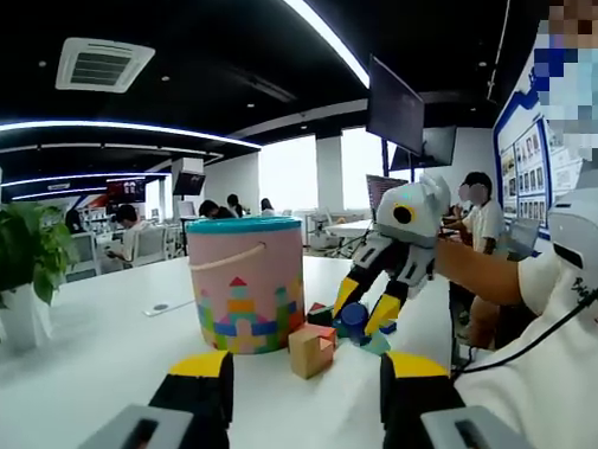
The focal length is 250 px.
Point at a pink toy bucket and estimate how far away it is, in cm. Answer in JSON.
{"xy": [245, 261], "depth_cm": 33.5}
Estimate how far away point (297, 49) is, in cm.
227.7
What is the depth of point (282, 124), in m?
4.623
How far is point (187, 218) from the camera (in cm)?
338.4
